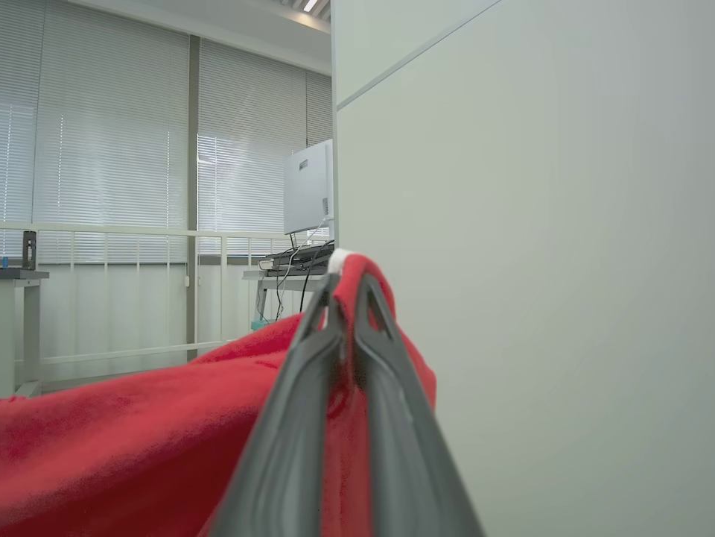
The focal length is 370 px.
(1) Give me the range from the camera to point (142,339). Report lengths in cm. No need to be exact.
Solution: Roughly 220 cm
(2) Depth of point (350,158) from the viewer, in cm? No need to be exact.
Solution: Roughly 104 cm
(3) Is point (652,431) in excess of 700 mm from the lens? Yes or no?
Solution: No
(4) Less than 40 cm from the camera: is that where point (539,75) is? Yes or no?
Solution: No
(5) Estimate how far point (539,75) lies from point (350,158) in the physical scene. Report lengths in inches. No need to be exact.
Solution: Roughly 21 in
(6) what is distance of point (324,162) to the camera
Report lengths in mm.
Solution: Roughly 1433 mm
